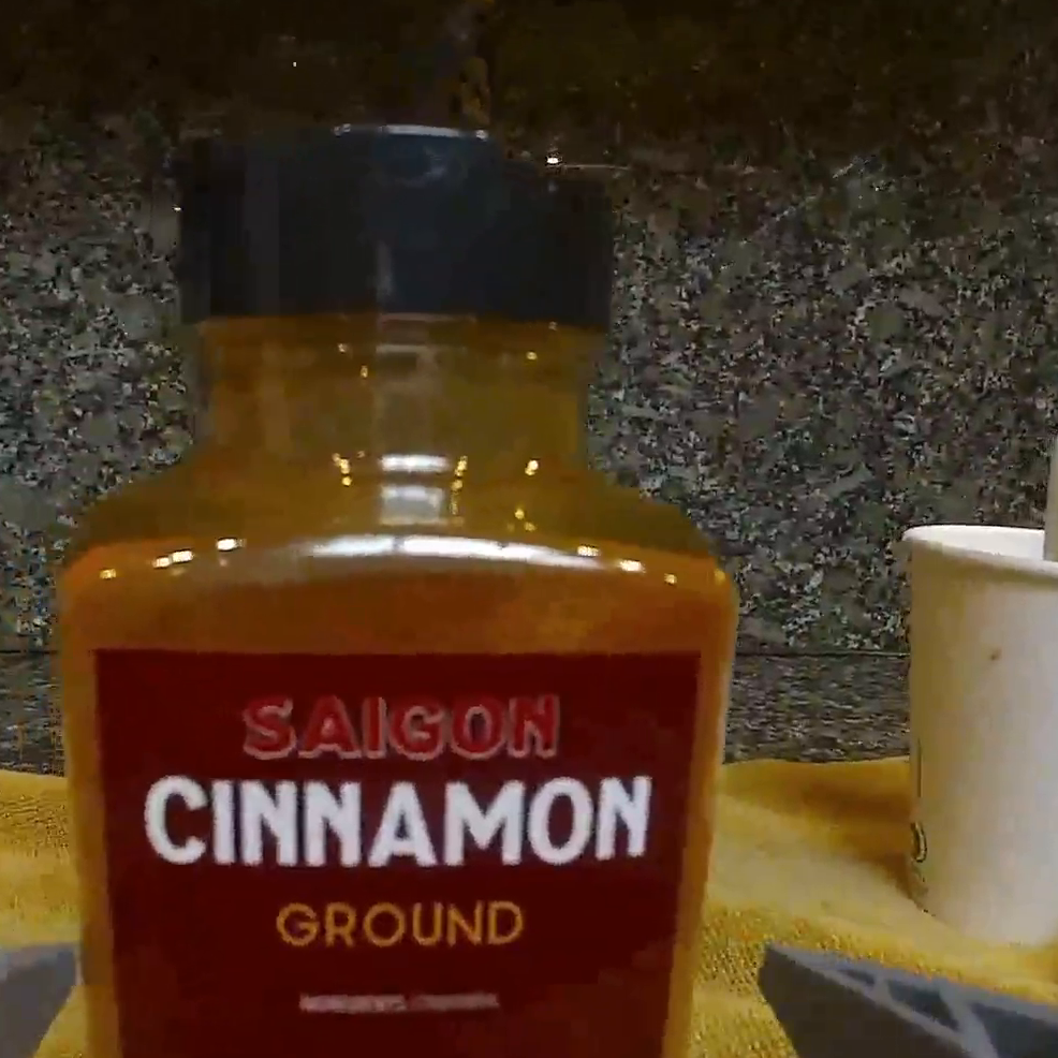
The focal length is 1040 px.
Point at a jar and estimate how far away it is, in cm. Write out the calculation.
Position in the image: (401, 672)
Opposite edges: (73, 800), (718, 759)
Span in the image = √((718 - 73)² + (800 - 759)²) = 646 px
Real span ≈ 6.8 cm
Distance from the camera = focal length × real span / span in the image = 1040 × 6.8 / 646 = 10.9 cm
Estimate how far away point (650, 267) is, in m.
0.57
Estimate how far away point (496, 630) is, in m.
0.10
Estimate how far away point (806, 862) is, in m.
0.33
